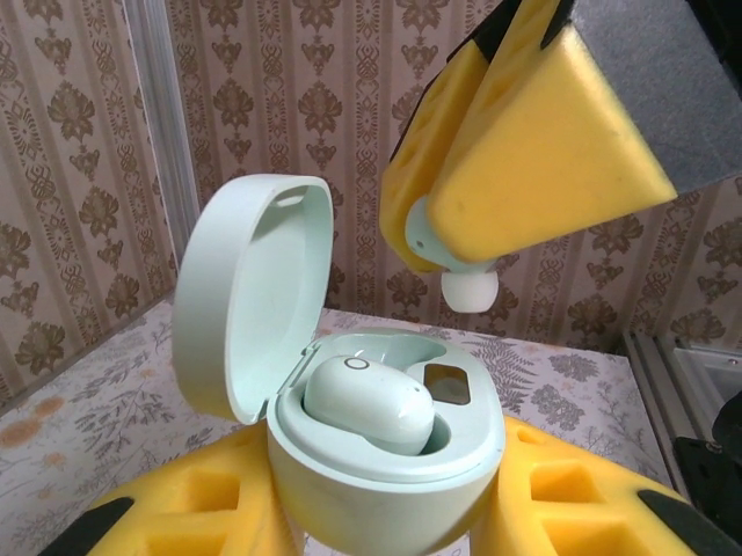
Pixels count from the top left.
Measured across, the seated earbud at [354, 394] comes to 0.5 inches.
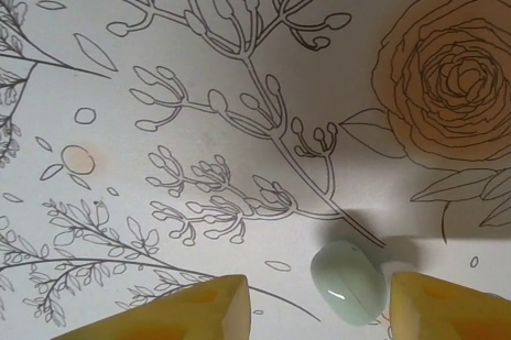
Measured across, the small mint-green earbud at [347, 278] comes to 0.6 inches.
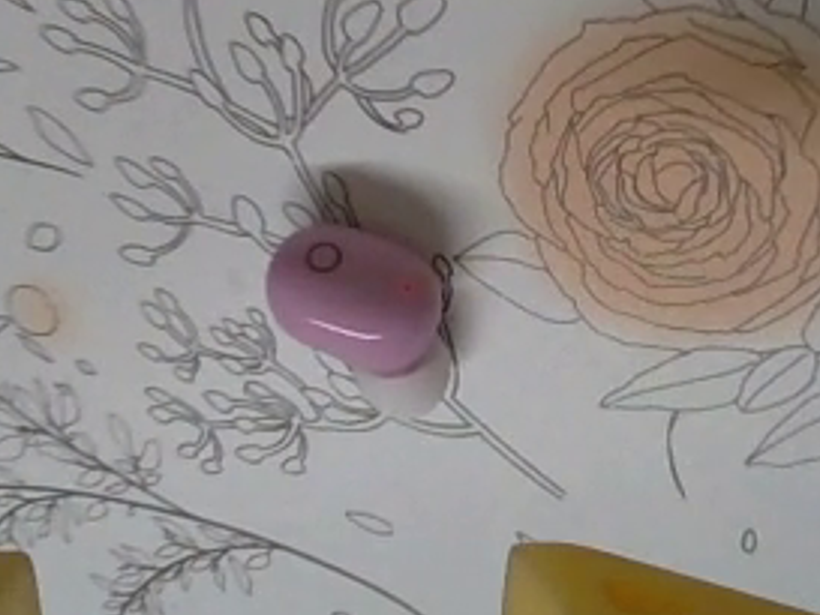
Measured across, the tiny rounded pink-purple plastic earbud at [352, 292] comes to 0.6 inches.
